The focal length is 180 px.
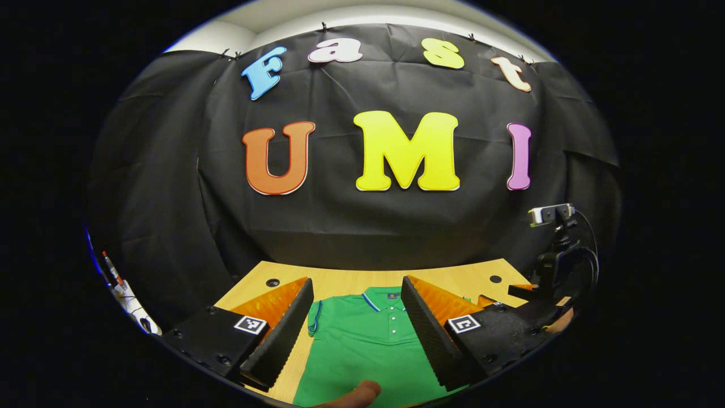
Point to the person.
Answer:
[354,395]

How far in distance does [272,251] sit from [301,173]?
0.377m

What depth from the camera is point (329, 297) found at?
19.08 inches

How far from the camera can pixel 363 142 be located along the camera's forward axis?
1.838 ft

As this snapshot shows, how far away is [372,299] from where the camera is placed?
0.467m

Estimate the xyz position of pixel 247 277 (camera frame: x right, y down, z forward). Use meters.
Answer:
(-0.421, 0.298, 0.526)

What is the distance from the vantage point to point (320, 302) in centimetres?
45.7

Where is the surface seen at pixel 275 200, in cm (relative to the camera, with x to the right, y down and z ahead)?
(-31.4, -2.7, 61.2)

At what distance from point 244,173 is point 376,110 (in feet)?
1.891

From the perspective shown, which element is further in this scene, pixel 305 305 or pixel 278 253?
pixel 278 253

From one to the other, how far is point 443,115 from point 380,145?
0.273 m

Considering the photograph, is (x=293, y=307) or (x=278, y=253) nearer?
(x=293, y=307)

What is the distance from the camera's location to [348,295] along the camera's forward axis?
1.622 feet

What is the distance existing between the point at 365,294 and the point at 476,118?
2.607ft

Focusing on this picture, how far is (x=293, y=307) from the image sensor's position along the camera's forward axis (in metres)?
0.093

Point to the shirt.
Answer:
[368,346]

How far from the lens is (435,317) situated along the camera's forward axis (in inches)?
3.09

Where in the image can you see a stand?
(561, 239)

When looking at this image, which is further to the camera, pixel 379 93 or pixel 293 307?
pixel 379 93

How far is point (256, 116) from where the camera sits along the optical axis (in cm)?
57.5
